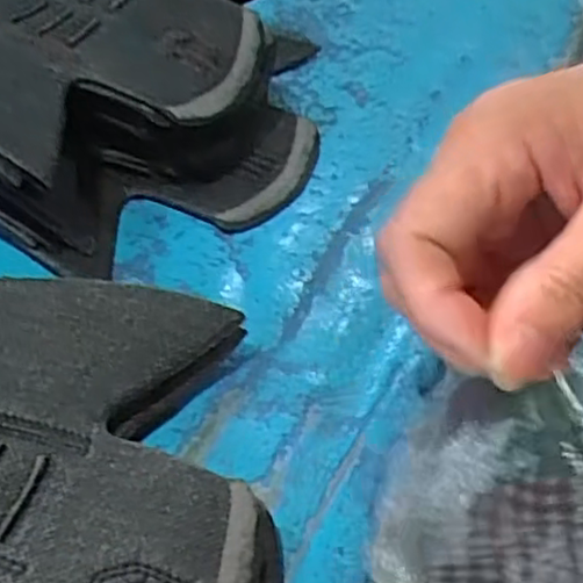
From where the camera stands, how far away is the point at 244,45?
0.341m

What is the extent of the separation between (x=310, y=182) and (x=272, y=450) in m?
0.132

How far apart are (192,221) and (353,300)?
6.9cm

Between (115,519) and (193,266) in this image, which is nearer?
(115,519)

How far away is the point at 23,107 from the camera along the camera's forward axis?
0.279m

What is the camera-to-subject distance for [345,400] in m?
0.261

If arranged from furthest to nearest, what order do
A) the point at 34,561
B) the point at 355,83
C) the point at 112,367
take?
the point at 355,83 > the point at 112,367 > the point at 34,561

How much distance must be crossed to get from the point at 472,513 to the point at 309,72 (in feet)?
0.716

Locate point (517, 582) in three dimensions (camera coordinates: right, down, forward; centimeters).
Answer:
(9.0, 11.7, 32.6)

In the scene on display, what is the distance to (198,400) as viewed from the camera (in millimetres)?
249

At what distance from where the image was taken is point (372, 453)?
0.812ft

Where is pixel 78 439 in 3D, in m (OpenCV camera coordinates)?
(-0.059, 0.041, 0.215)

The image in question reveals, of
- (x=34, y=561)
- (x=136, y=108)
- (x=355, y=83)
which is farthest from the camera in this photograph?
(x=355, y=83)

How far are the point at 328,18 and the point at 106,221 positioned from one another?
202 millimetres

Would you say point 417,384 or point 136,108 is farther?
point 136,108

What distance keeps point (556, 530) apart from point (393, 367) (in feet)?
0.461

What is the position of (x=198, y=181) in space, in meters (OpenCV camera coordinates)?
(-0.037, -0.043, 0.318)

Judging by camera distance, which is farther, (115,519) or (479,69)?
(479,69)

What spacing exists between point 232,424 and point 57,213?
0.100m

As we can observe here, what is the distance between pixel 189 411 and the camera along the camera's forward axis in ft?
0.807

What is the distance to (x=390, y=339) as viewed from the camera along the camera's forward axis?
283mm

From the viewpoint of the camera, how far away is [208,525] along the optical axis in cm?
20.5

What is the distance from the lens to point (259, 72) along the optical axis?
33.9cm
